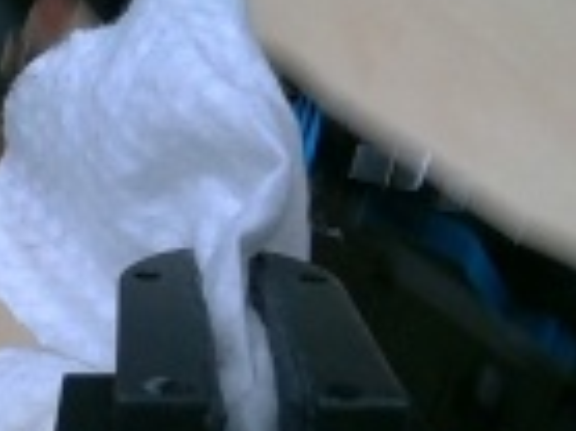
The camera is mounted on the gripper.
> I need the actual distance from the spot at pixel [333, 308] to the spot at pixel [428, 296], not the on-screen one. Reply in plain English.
Around 18 mm.
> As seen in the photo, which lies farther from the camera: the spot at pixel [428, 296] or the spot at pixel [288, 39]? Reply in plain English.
The spot at pixel [288, 39], it's more distant.
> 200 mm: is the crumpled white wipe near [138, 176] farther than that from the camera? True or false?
false
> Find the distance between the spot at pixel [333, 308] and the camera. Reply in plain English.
Around 88 mm.
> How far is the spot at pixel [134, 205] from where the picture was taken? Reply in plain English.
99 mm, roughly.
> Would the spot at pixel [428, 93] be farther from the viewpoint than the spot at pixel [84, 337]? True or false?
true
